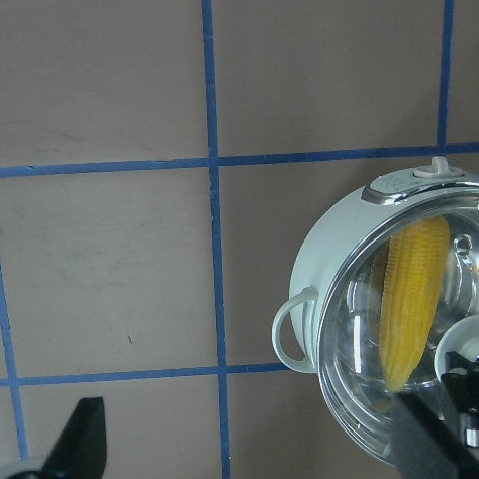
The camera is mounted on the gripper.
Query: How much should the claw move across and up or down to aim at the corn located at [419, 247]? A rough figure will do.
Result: 7 inches to the right / 1 inch up
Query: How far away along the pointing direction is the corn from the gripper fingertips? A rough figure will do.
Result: 10 inches
